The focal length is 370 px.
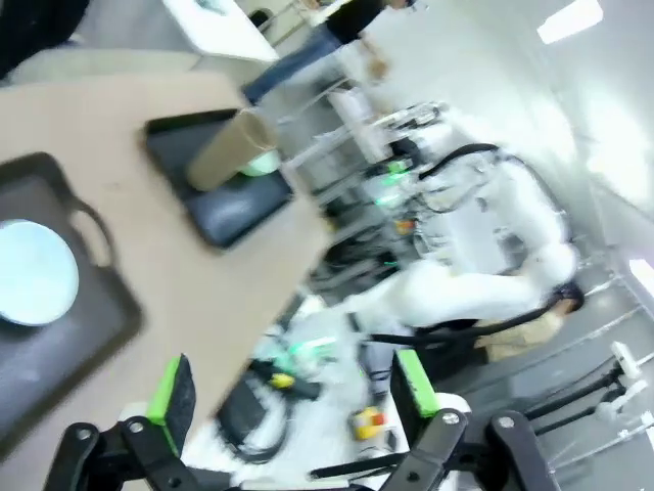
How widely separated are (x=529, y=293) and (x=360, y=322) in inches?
17.31

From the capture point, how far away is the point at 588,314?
322.5 cm

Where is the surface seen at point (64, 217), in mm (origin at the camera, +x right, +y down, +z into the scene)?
(-336, -48, 408)

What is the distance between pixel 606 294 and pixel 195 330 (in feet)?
14.157

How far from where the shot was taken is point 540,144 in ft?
12.613

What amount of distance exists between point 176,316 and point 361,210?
2.454 meters

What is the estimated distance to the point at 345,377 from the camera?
3.488ft

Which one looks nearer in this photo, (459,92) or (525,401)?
(525,401)

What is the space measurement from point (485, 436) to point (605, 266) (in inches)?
186.33

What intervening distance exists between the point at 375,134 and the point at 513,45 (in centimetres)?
278.5

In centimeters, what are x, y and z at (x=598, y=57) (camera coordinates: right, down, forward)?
(233.5, -163.7, 214.5)

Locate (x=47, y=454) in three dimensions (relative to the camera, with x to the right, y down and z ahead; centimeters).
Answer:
(-28.1, 20.7, 26.6)

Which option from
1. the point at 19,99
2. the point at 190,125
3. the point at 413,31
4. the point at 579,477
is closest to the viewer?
the point at 19,99

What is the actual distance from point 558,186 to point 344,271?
3162mm

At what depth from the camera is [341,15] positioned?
2.560m

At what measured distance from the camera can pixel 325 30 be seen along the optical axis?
2588mm

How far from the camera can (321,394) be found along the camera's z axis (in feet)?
2.886

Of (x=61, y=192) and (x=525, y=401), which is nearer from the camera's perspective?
(x=61, y=192)

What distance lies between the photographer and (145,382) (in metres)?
0.419

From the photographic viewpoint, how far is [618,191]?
275.3 cm

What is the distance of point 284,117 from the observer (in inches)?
137.96

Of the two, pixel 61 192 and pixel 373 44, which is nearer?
pixel 61 192

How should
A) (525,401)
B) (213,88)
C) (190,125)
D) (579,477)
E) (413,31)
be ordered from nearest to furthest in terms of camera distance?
(190,125) < (213,88) < (579,477) < (525,401) < (413,31)
